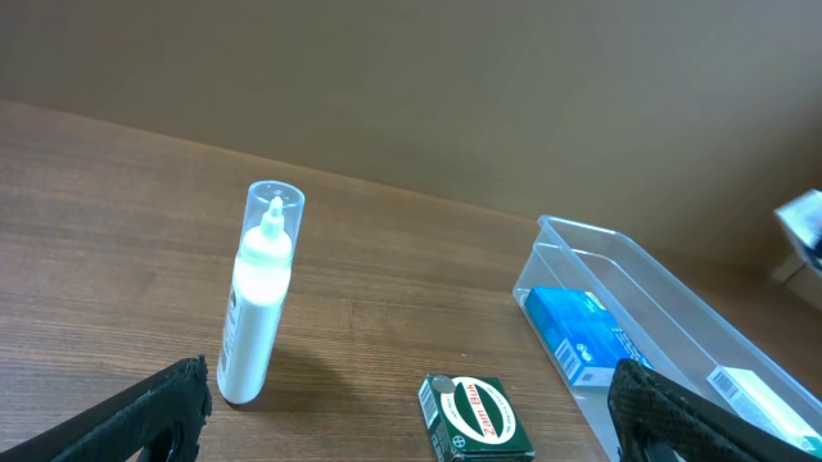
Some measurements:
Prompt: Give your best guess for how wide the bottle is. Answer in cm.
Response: 2.8

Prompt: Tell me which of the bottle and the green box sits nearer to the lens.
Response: bottle

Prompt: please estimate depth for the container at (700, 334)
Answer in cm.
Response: 38.6

